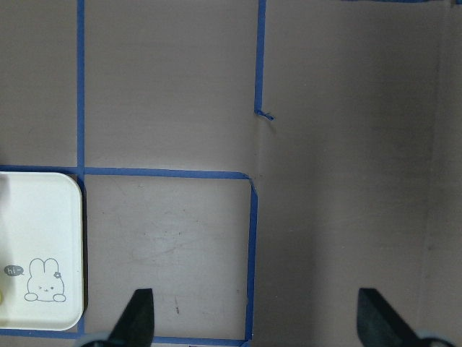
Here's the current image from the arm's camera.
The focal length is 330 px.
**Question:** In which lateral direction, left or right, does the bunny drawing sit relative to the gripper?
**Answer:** left

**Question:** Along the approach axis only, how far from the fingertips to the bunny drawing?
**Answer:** approximately 0.300 meters

